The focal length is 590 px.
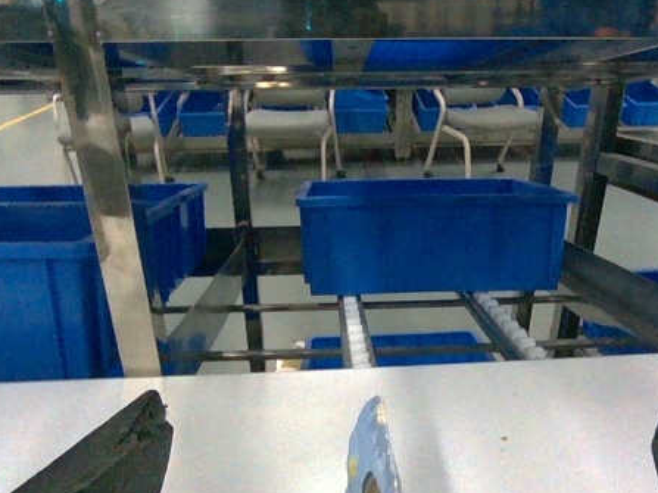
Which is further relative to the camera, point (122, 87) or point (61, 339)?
point (61, 339)

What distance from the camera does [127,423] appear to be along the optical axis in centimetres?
8.8

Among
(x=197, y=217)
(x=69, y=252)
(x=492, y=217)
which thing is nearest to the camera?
(x=69, y=252)

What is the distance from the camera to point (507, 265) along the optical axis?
1.018m

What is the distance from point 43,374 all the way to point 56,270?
0.124 meters

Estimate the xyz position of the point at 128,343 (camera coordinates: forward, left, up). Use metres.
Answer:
(0.572, 0.190, -0.093)

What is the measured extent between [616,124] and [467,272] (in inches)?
17.60

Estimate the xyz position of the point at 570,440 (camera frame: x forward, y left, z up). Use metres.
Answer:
(0.477, -0.202, -0.162)

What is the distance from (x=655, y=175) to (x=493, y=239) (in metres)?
0.306

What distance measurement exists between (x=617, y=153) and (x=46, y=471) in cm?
126.5

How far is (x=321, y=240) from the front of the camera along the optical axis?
0.992m

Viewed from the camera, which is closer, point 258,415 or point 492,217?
point 258,415

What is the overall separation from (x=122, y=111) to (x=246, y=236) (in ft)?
2.504

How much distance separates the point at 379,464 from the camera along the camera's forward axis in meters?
0.264

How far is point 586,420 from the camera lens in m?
0.498

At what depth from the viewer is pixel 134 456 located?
0.086 metres

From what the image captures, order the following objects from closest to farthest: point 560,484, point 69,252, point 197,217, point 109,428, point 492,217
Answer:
1. point 109,428
2. point 560,484
3. point 69,252
4. point 492,217
5. point 197,217

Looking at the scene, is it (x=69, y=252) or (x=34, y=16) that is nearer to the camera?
(x=34, y=16)

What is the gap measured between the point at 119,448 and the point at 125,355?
1.730ft

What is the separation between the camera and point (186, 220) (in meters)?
1.125

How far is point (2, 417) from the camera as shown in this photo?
53.9 cm

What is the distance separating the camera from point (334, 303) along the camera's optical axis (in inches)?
43.16

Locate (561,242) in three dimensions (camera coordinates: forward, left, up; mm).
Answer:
(1006, -402, 7)
